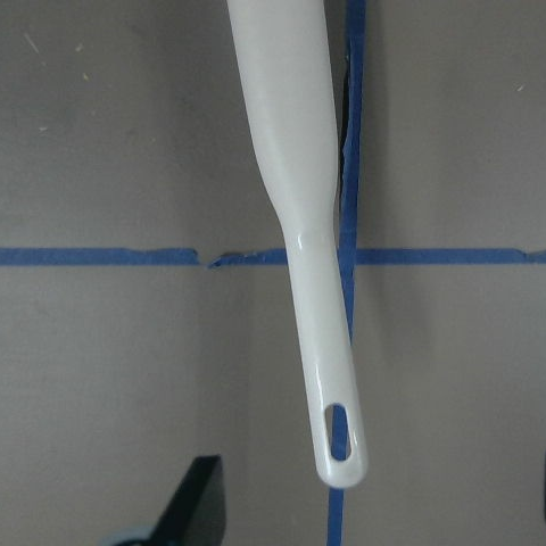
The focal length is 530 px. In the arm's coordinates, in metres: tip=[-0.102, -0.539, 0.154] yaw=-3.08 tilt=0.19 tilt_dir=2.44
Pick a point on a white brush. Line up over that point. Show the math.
White brush: at (299, 205)
Spot straight below the gripper: (345, 364)
Error right in the picture ≈ -0.017 m
Error up in the picture ≈ 0.070 m
Picture right, in the arm's axes = (cos(yaw), sin(yaw)) = (cos(-3.08), sin(-3.08)) = (-0.998, -0.062)
Picture up, in the arm's axes = (-sin(yaw), cos(yaw)) = (0.062, -0.998)
Move = error right × picture right + error up × picture up = -0.017 × (-0.998, -0.062) + 0.070 × (0.062, -0.998) = (0.021, -0.069) m
New position = tip + move = (-0.102, -0.539) + (0.021, -0.069) = (-0.081, -0.608) m
Length of the move = √(0.021² + (-0.069)²) = 0.072 m
Lined up before moving (within 0.02 m)? 0.072 ≥ 0.02, so no
